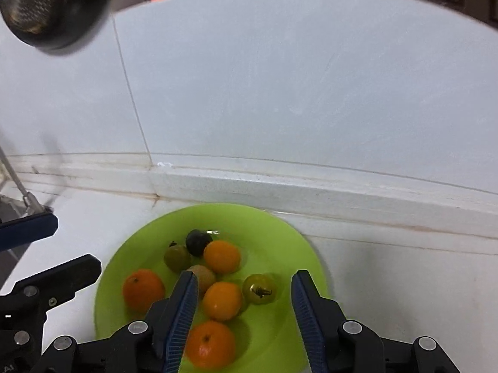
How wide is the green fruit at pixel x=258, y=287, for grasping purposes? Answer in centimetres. 2.8 centimetres
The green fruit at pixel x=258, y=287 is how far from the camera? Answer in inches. 8.3 inches
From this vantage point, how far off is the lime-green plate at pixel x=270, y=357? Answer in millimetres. 180 millimetres
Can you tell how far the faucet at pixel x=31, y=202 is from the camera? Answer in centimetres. 32.7 centimetres
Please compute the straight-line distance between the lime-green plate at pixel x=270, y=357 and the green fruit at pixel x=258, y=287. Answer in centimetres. 5.9 centimetres
